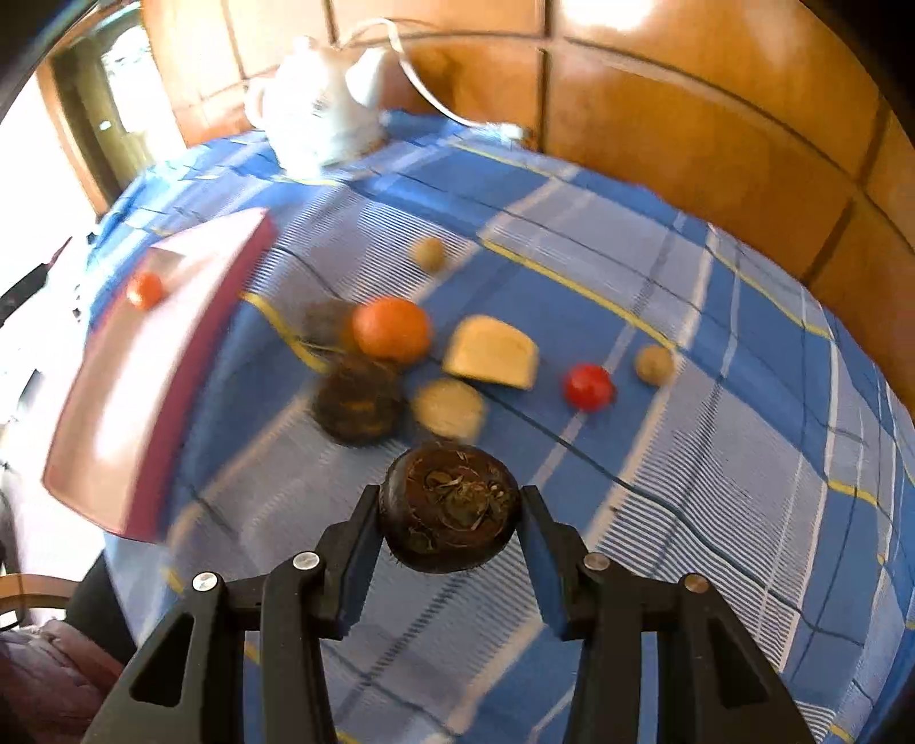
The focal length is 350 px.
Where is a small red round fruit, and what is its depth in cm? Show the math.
Location: (589, 386)
Edge pixels: (577, 364), (598, 409)
Span in pixels = √((598 − 577)² + (409 − 364)²) = 50 px
Physical span ≈ 2.7 cm
Depth = focal length × physical span / span in pixels = 350 × 2.7 / 50 = 18.9 cm
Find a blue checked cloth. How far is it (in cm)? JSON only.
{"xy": [656, 494], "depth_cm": 16.1}
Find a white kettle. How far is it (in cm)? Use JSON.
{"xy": [315, 112], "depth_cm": 28.4}
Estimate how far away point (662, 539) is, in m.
0.148
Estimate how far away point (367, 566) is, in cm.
8.8
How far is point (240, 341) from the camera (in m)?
0.195
